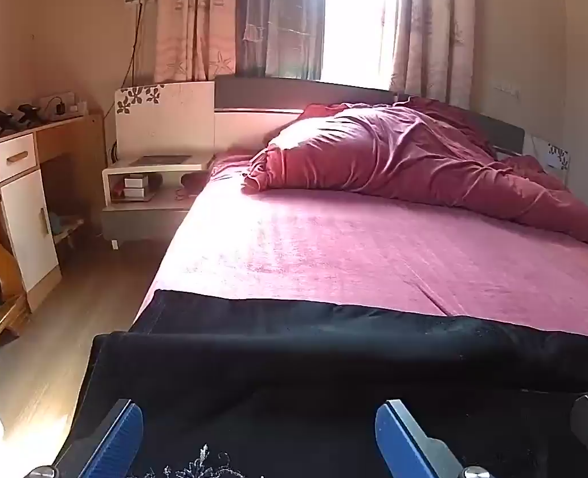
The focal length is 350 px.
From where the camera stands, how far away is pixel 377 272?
2.131ft

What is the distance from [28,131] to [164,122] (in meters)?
0.740

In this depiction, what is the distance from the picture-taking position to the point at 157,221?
157.3 cm

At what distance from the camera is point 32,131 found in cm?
112.8

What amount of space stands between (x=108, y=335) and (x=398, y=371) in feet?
1.151

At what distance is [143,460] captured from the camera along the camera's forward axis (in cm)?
24.8

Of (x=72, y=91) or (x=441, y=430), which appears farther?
(x=72, y=91)

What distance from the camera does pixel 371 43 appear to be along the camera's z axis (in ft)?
5.542

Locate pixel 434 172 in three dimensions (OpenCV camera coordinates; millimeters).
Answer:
(484, -242, 1135)

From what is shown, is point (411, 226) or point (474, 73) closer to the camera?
point (411, 226)

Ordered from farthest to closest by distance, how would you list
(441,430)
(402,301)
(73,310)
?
(73,310) > (402,301) > (441,430)

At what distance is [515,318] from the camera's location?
0.539 metres

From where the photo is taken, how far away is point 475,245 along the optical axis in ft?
2.797

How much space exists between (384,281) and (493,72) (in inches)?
80.86

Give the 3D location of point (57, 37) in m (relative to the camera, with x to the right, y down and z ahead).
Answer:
(-1.358, -1.332, 1.529)

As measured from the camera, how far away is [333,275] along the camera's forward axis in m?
0.621

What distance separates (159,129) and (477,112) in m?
1.868

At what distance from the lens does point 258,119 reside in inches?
68.10

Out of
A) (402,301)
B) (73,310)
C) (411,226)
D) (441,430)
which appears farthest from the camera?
(73,310)

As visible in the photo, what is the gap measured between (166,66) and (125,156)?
0.551m

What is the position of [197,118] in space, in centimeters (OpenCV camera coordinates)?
(-48.1, -64.6, 171.1)

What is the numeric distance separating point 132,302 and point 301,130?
919mm
